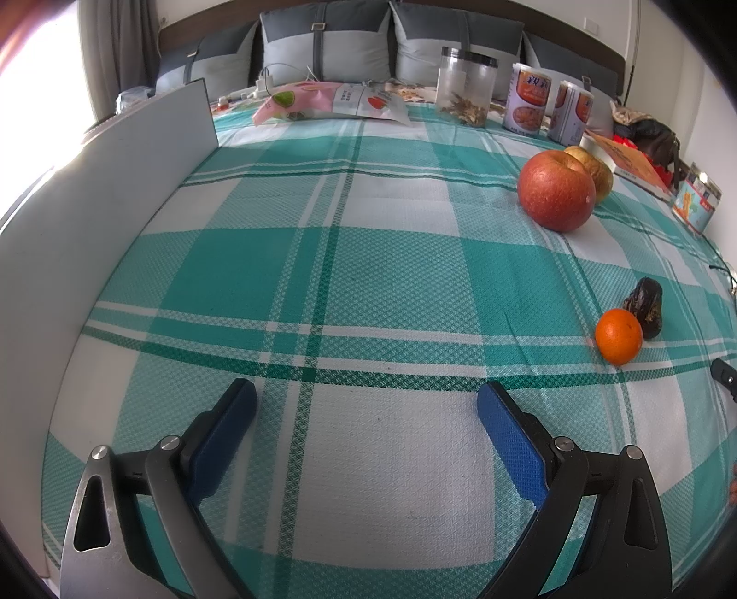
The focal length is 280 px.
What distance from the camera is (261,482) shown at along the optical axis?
3.56 inches

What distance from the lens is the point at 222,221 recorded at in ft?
0.610

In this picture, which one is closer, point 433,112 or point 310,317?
point 310,317

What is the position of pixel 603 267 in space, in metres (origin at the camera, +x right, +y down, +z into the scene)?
(0.186, -0.029, 0.163)

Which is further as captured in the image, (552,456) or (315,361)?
(315,361)

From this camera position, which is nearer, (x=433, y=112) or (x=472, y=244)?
(x=472, y=244)

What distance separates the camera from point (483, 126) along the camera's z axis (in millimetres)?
338

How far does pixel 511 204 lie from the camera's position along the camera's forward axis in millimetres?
201

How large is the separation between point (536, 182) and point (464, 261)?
9.4cm

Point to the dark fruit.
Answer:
[644,307]

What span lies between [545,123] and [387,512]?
587 millimetres

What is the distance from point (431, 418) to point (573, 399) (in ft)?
0.245

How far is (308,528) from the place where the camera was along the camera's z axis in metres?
0.080

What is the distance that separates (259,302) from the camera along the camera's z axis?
142 mm

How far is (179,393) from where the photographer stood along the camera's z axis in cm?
11.0

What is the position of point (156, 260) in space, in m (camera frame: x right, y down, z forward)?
(-0.151, -0.033, 0.164)

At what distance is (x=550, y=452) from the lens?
0.061m

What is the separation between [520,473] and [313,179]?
23.6 cm
